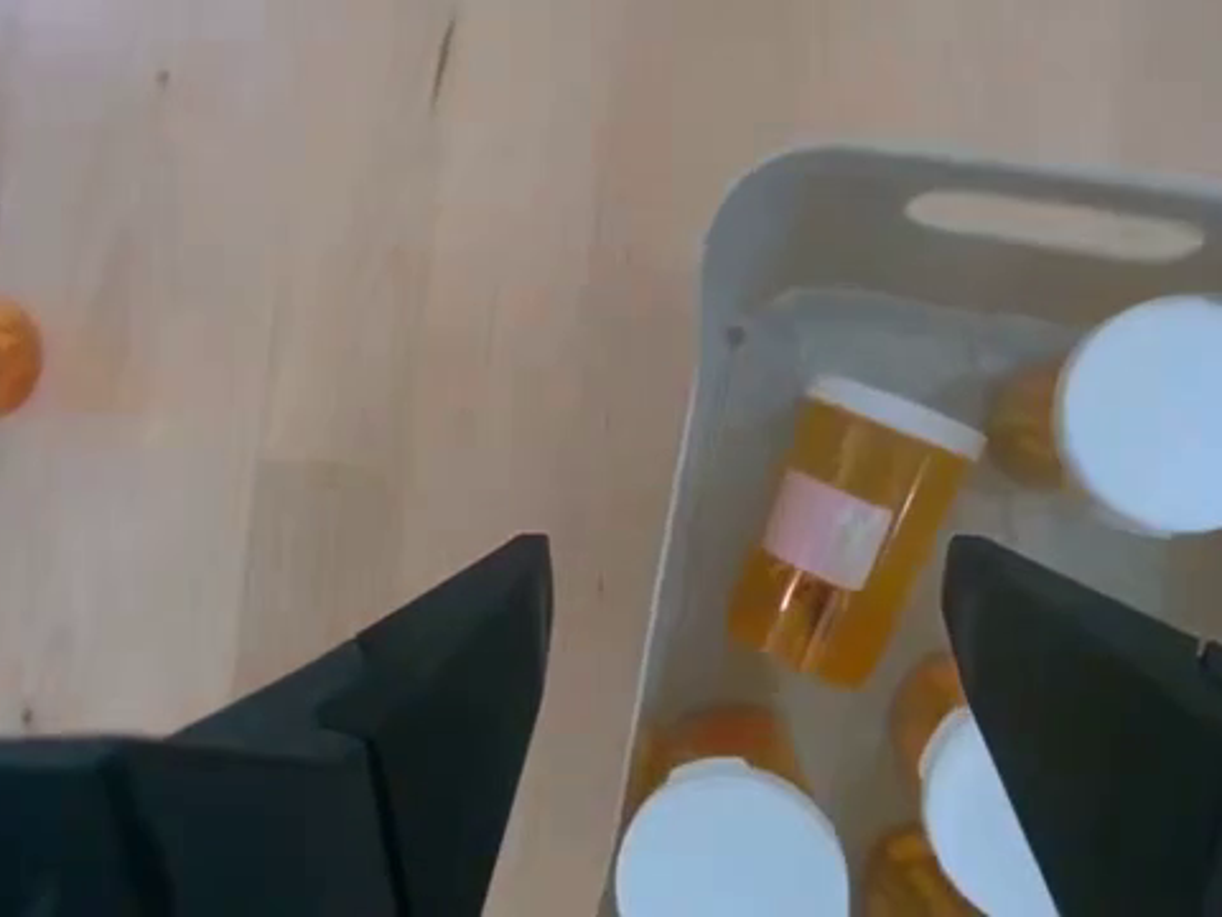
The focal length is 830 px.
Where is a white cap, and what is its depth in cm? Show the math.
Pixel: (731, 849)
Opposite edges: (625, 838), (836, 838)
Size in the image = 836 - 625 = 211 px
Actual size ≈ 4.0 cm
Depth = focal length × actual size / size in the image = 830 × 4.0 / 211 = 15.7 cm
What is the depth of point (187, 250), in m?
0.248
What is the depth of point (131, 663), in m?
0.244
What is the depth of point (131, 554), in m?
0.246
